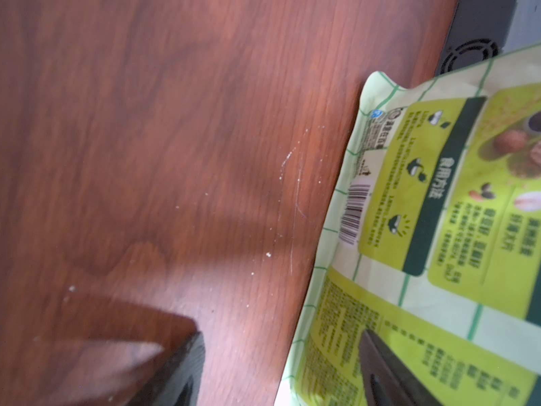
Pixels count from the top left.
Prompt: How far apart are the surface at [505, 373] and the surface at [259, 367] in real space, point to point?
Response: approx. 4.0 in

Prompt: What's the depth of the surface at [505, 373] in this frame?
Response: approx. 2.5 in

Prompt: which one is more distant the surface at [143, 295] or the surface at [321, 242]
Response: the surface at [321, 242]

Prompt: how far away is the surface at [154, 188] from the camera in this shot
Response: approx. 3.0 in

Prompt: What's the depth of the surface at [417, 179] in this frame?
Response: approx. 3.8 in

